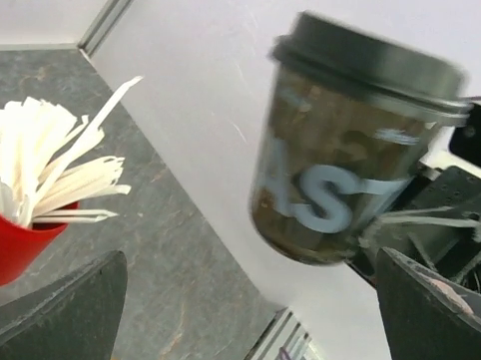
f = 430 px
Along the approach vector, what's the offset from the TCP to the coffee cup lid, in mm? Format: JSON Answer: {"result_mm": 56}
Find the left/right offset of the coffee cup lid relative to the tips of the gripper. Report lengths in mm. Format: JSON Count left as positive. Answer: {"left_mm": -45}
